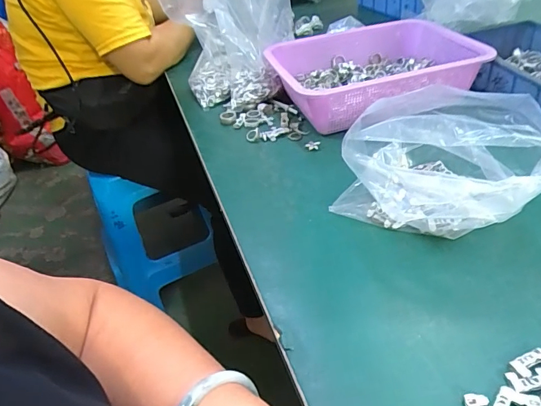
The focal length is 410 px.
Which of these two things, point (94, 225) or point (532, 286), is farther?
point (94, 225)

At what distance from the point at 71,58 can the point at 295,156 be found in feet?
1.827

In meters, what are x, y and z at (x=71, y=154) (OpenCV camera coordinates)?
(-0.474, -0.115, 1.014)

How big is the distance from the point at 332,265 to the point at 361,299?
0.047 meters

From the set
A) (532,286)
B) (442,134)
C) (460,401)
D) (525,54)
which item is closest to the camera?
(460,401)

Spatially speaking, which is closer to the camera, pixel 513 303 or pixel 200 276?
pixel 513 303

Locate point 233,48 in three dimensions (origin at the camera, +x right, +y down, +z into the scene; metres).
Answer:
(-0.060, -0.255, 0.680)

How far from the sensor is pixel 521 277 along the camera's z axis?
1.174ft

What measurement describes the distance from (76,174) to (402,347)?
74.40 inches

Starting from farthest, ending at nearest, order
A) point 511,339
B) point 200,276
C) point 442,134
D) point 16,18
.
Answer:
point 200,276
point 16,18
point 442,134
point 511,339

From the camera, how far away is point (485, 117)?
1.184ft

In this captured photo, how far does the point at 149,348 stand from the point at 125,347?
15mm

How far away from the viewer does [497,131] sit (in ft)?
1.190

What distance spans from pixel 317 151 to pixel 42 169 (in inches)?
71.02

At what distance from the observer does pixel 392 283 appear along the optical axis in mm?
370

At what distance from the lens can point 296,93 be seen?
1.785ft

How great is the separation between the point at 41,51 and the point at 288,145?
0.583 m

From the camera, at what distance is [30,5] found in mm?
769

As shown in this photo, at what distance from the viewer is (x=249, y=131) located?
600mm

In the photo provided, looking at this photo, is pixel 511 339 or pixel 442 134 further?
pixel 442 134

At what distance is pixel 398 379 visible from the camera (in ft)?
0.987

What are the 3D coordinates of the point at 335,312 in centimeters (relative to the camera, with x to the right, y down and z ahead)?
(5.7, 9.5, 35.4)

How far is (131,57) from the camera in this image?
0.783m
